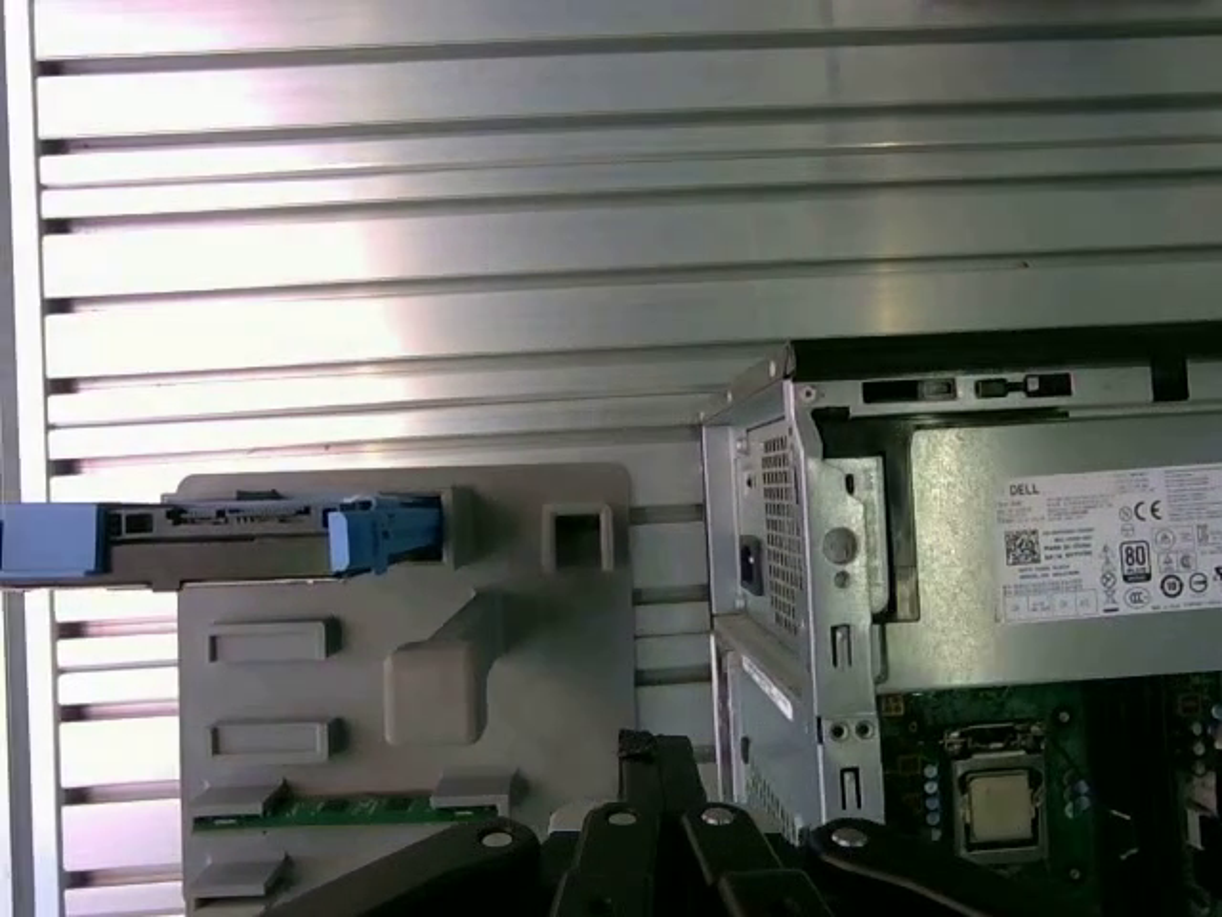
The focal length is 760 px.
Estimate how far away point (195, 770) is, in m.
0.353
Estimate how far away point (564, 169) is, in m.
0.377
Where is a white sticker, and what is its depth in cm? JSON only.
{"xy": [1110, 543], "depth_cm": 21.9}
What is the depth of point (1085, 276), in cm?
38.4
